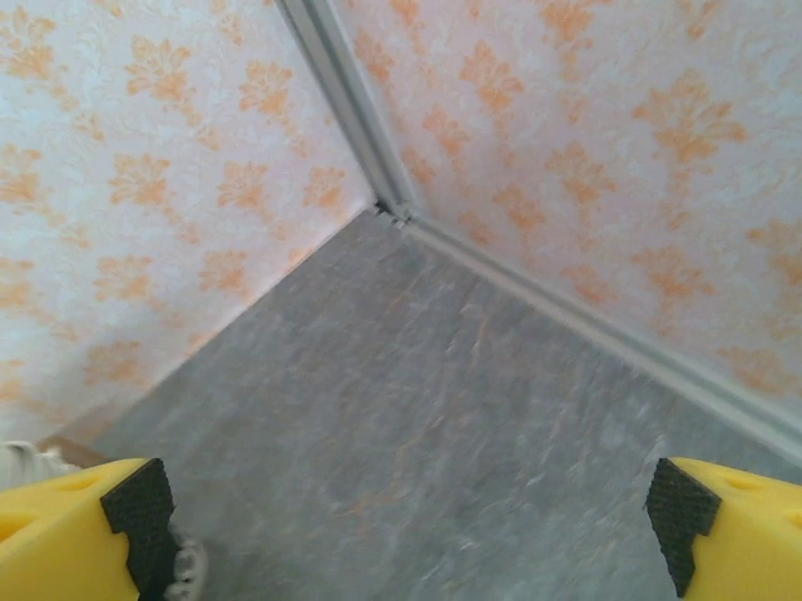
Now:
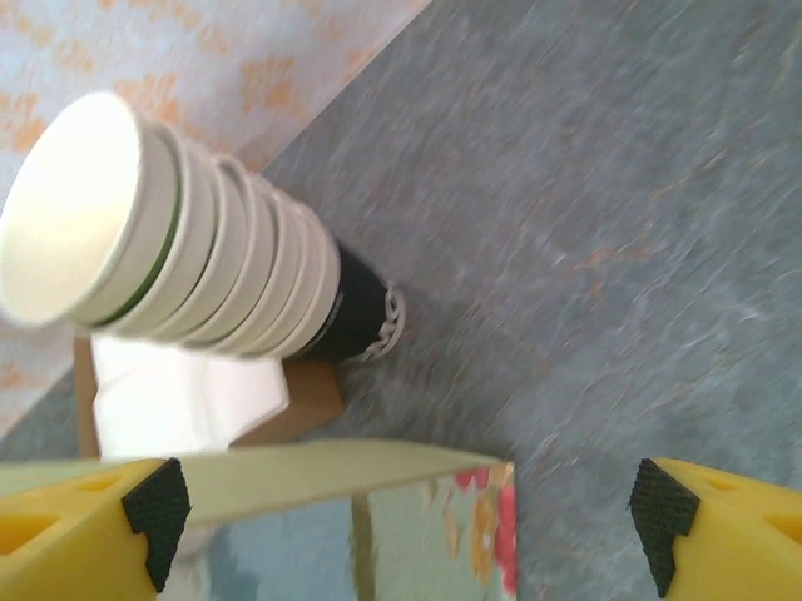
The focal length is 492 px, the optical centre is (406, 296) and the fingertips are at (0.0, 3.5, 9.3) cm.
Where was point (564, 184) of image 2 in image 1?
[339, 443]
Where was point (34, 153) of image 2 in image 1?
out of view
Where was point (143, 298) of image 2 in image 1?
out of view
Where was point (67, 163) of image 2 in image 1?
out of view
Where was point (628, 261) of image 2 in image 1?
[383, 505]
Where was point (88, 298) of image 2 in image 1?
out of view
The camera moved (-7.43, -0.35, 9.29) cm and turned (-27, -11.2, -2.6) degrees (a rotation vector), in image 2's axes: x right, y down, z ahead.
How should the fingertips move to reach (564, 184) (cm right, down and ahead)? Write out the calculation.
Match in image 1: (339, 443)
Lens distortion: small
Corrected for the turn = (339, 443) rotated by (27, 11.2, 2.6) degrees = (437, 204)
Parallax in x = 437 - 564 = -127 px
Pixels from centre = 437 - 406 = 31 px
Depth = (focal length × move right - pixels from centre × move ahead) / parallax = (492 × (-7.43) - 31 × 9.29) / (-127) = (-3655.56 - 287.99) / (-127) = -3943.55 / (-127) = 31.1 cm
Right of the camera = (x - centre x) × depth / focal length = (564 - 406) × 31.1 / 492 = 10.0 cm
Down from the camera = (y - centre y) × depth / focal length = (184 - 296) × 31.1 / 492 = -7.1 cm
Offset = (right, down, depth) - fingertips = (10.0, -7.1, 31.1) - (0.0, 3.5, 9.3) = (10.0, -10.6, 21.8) cm
Between the fingers? no
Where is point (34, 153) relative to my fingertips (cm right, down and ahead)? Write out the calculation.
Match in image 1: out of view, so can't triangulate
Depth by eye ≈ 19.6 cm
Right of the camera ≈ -15.0 cm
Down from the camera ≈ -5.8 cm
Offset = (right, down, depth) - fingertips = (-15.0, -5.8, 19.6) - (0.0, 3.5, 9.3) = (-15.0, -9.3, 10.3) cm
Between the fingers? no
